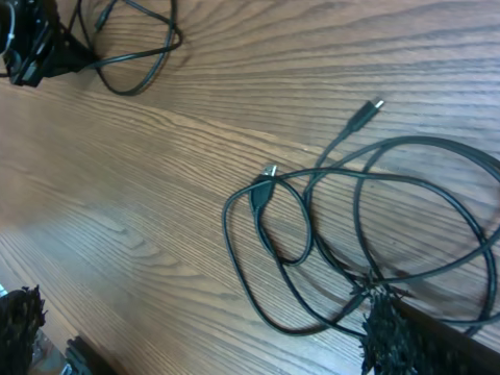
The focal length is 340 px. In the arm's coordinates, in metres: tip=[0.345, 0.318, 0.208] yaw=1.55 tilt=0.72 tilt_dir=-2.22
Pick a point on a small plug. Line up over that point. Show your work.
Small plug: pixel (363, 116)
Spot straight below the gripper: (364, 223)
Offset right in the image ≈ -0.001 m
Offset up in the image ≈ 0.084 m
Image right, in the arm's axes = (cos(yaw), sin(yaw)) = (cos(1.55), sin(1.55)) = (0.021, 1.000)
Image up, in the arm's axes = (-sin(yaw), cos(yaw)) = (-1.000, 0.021)
Move = offset right × image right + offset up × image up = -0.001 × (0.021, 1.000) + 0.084 × (-1.000, 0.021) = (-0.084, 0.001) m
Target = tip + move = (0.345, 0.318) + (-0.084, 0.001) = (0.261, 0.319) m
Distance to move = √((-0.084)² + 0.001²) = 0.084 m
Already lined up (within 0.02 m)? 0.084 ≥ 0.02, so no
